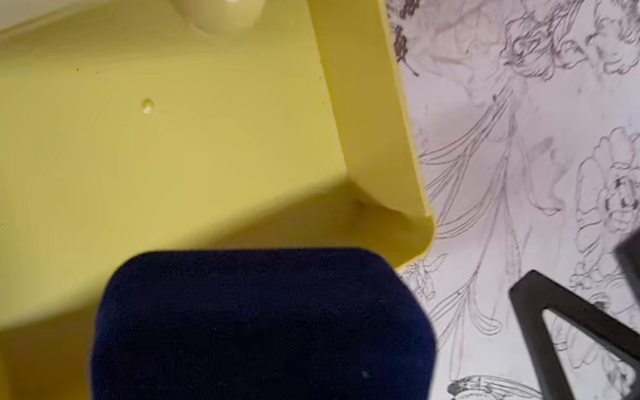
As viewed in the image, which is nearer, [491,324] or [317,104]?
[317,104]

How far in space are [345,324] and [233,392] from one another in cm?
1.9

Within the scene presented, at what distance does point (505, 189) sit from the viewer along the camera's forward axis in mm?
374

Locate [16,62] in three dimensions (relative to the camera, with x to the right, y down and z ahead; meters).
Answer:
(-0.128, -0.054, 0.208)

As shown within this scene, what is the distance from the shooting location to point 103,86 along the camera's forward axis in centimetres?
22.8

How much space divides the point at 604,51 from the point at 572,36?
0.04 m

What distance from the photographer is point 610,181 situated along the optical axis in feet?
1.44

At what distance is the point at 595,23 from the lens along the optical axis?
409 mm

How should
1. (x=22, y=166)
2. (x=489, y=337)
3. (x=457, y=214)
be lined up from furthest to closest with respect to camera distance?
(x=489, y=337) → (x=457, y=214) → (x=22, y=166)

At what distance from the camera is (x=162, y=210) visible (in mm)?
248

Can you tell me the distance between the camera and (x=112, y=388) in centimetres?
7.2

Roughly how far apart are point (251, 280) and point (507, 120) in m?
0.32

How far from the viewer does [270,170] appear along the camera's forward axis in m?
0.28

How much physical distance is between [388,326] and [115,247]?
18.9cm

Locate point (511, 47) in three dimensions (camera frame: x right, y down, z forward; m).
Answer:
(0.124, -0.095, 0.365)

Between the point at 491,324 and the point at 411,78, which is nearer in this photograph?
the point at 411,78

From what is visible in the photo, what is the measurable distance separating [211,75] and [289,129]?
1.97 inches

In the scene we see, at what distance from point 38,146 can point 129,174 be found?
0.04m

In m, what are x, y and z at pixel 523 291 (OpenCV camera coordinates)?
(0.085, 0.036, 0.239)

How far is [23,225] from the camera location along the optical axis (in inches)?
8.53

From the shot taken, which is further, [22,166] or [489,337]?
[489,337]

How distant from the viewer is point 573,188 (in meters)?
0.41

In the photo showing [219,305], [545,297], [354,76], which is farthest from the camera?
[354,76]
